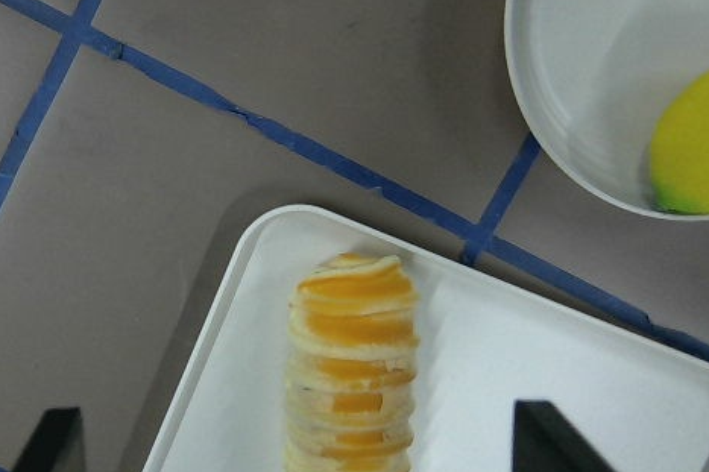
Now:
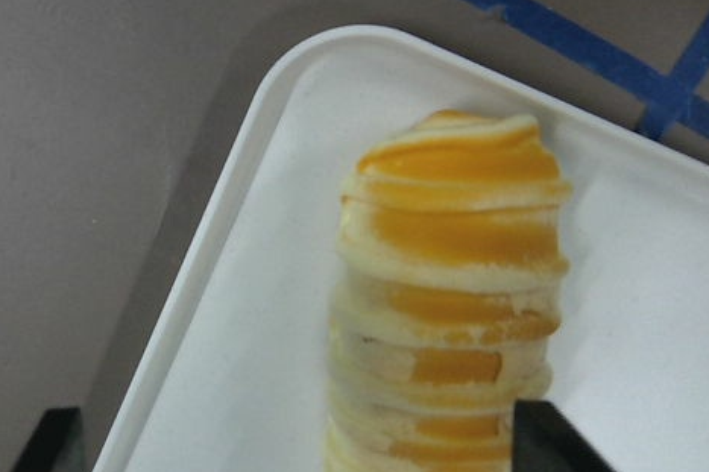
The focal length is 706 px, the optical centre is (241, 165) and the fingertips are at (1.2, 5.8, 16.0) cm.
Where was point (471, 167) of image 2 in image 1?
[360, 290]
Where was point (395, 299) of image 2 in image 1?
[320, 365]
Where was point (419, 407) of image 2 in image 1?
[337, 427]
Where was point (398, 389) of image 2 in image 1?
[324, 417]
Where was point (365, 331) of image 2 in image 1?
[304, 384]
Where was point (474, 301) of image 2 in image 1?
[364, 365]
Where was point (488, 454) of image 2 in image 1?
[377, 453]
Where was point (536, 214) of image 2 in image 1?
[398, 314]
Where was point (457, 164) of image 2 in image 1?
[352, 289]
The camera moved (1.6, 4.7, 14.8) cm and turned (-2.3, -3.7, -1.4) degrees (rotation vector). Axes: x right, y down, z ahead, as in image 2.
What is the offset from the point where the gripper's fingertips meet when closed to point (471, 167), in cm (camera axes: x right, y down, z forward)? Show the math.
Match in image 1: (360, 290)
Lens distortion: small
With the camera's turn undone = (360, 290) rotated by (2.3, 3.7, 1.4) degrees = (404, 266)
Shift in y = 266 - 167 = 99 px
Pixels from centre = 266 - 165 = 101 px
Depth = (focal length * move down - pixels from centre * move ahead) / shift = (706 * 4.7 - 101 * 14.8) / 99 = (3318.2 - 1494.8) / 99 = 1823.4 / 99 = 18.4 cm
Right of the camera = (x - centre x) * depth / focal length = (471 - 241) * 18.4 / 706 = 6.0 cm
Down from the camera = (y - centre y) * depth / focal length = (167 - 165) * 18.4 / 706 = 0.1 cm
Offset = (right, down, depth) - fingertips = (6.0, 0.1, 18.4) - (1.2, 5.8, 16.0) = (4.8, -5.7, 2.4) cm
Would closing now pinch that exact spot? no
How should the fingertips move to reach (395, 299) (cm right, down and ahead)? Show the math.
Match in image 1: (320, 365)
Lens distortion: small, but there's too little parallax to triangulate reliably
Estimated depth ≈ 19.4 cm
Right of the camera = (x - centre x) * depth / focal length = (395 - 241) * 19.4 / 706 = 4.2 cm
Down from the camera = (y - centre y) * depth / focal length = (299 - 165) * 19.4 / 706 = 3.7 cm
Offset = (right, down, depth) - fingertips = (4.2, 3.7, 19.4) - (1.2, 5.8, 16.0) = (3.0, -2.1, 3.4) cm
Would closing now pinch that exact spot? no
